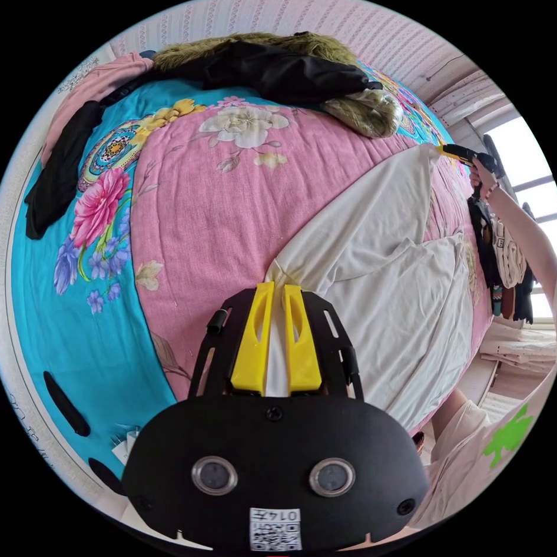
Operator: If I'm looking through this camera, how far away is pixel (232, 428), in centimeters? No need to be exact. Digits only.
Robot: 4
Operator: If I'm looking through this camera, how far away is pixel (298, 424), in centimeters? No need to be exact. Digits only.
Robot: 4
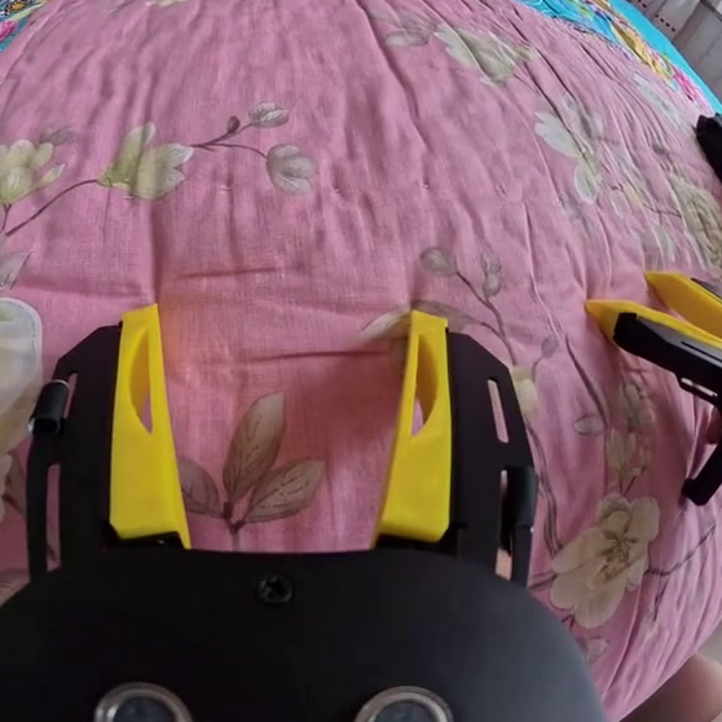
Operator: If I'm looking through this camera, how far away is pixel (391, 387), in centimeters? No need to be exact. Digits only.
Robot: 19
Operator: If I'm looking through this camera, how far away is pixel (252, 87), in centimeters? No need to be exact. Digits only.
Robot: 22
